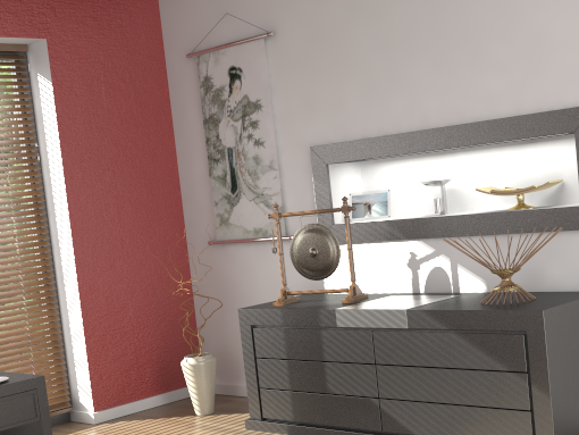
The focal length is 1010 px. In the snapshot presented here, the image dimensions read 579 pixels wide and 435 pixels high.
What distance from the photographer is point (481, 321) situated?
3.96 m

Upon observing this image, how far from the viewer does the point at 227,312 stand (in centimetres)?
586

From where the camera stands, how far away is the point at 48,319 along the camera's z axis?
18.2 ft

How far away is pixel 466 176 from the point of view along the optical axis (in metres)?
4.92

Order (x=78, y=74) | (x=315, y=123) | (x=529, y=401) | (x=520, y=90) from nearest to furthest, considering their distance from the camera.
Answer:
(x=529, y=401), (x=520, y=90), (x=315, y=123), (x=78, y=74)

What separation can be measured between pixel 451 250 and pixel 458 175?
0.44m

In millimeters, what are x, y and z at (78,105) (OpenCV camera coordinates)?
(-1154, -613, 5572)

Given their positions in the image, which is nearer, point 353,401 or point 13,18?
point 353,401

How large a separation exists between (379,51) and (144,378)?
7.57ft

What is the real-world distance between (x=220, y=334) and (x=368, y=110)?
5.65 feet

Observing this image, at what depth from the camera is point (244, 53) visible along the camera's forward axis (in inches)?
218

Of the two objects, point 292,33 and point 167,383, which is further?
point 167,383

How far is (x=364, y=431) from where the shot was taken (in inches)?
176

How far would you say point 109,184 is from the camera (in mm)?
5678

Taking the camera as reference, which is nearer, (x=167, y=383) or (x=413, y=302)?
(x=413, y=302)

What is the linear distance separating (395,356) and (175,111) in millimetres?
2393

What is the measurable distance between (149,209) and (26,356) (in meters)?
1.09

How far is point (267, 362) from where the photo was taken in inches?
191

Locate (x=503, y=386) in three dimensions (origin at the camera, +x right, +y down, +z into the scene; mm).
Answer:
(841, 664, 3918)

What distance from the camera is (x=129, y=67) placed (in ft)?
19.1

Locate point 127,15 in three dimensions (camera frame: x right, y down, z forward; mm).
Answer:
(-926, -1152, 5847)

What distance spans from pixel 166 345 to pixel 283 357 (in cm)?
133

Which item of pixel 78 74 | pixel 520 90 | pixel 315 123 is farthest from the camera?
pixel 78 74
